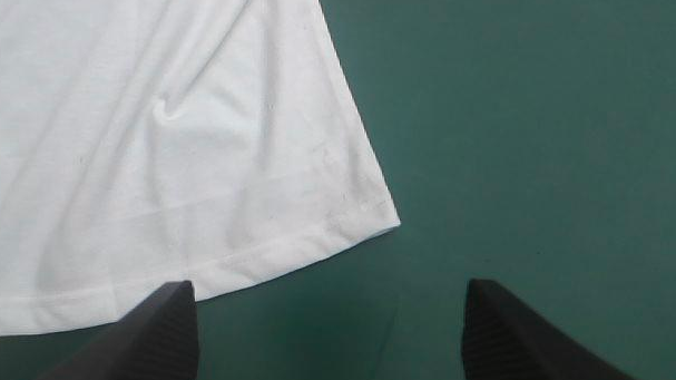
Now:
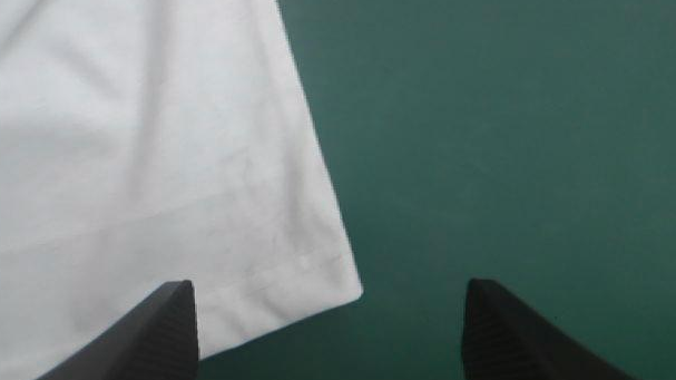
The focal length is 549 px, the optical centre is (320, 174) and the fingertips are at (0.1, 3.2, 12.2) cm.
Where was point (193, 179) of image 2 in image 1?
[293, 162]
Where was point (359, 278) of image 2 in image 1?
[397, 213]
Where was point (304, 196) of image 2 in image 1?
[361, 168]
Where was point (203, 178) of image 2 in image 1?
[299, 161]
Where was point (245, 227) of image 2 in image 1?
[325, 189]
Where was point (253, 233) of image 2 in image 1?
[330, 192]
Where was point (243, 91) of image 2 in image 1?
[320, 110]
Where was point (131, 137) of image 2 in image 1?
[257, 138]
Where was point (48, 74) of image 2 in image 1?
[211, 103]
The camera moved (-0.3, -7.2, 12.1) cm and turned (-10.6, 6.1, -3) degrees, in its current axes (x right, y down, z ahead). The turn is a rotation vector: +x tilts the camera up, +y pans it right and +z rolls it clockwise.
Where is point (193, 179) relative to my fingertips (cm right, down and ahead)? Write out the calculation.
Match in image 1: (293, 162)
Lens distortion: small
Without the rotation = (293, 162) rotated by (10.6, -6.1, 3) degrees = (236, 55)
Parallax in y = 55 − 179 = -124 px
Pixels from centre = 55 − 174 = -119 px
Depth = (focal length × move down − pixels from centre × move ahead) ÷ parallax = (549 × (-7.2) − (-119) × 12.1) ÷ (-124) = (-3952.8 − (-1439.9)) ÷ (-124) = -2512.9 ÷ (-124) = 20.3 cm
Right of the camera = (x − centre x) × depth ÷ focal length = (193 − 320) × 20.3 ÷ 549 = -4.7 cm
Down from the camera = (y − centre y) × depth ÷ focal length = (179 − 174) × 20.3 ÷ 549 = 0.2 cm
From the fingertips = (right, down, depth) − fingertips = (-4.7, 0.2, 20.3) − (0.1, 3.2, 12.2) = (-4.8, -3.0, 8.1) cm
Between the fingers? no
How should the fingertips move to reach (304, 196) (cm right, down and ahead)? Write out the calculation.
Match in image 1: (361, 168)
Lens distortion: small
Without the rotation = (361, 168) rotated by (10.6, -6.1, 3) degrees = (306, 66)
Parallax in y = 66 − 196 = -130 px
Pixels from centre = 66 − 174 = -108 px
Depth = (focal length × move down − pixels from centre × move ahead) ÷ parallax = (549 × (-7.2) − (-108) × 12.1) ÷ (-130) = (-3952.8 − (-1306.8)) ÷ (-130) = -2646 ÷ (-130) = 20.4 cm
Right of the camera = (x − centre x) × depth ÷ focal length = (304 − 320) × 20.4 ÷ 549 = -0.6 cm
Down from the camera = (y − centre y) × depth ÷ focal length = (196 − 174) × 20.4 ÷ 549 = 0.8 cm
From the fingertips = (right, down, depth) − fingertips = (-0.6, 0.8, 20.4) − (0.1, 3.2, 12.2) = (-0.7, -2.4, 8.2) cm
Between the fingers? no
